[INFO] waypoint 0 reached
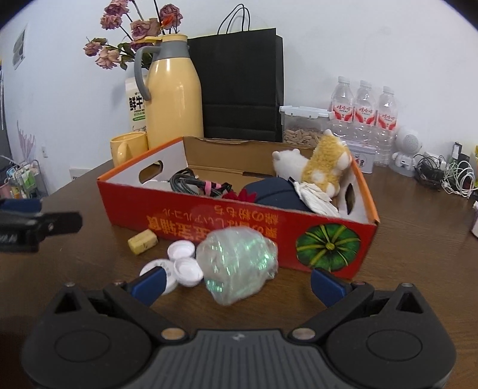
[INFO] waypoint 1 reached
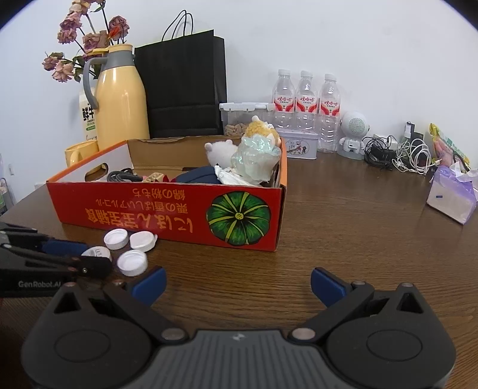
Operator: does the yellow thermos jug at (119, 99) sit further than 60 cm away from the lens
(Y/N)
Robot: N
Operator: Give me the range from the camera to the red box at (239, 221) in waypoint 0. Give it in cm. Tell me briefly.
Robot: About 20.5 cm from the camera.
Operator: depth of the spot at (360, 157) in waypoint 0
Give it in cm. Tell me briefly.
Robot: Depth: 45.3 cm.
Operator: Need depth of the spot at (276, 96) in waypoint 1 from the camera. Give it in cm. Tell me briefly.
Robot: About 52.7 cm.
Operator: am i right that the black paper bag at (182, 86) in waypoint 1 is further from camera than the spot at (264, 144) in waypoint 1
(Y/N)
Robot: Y
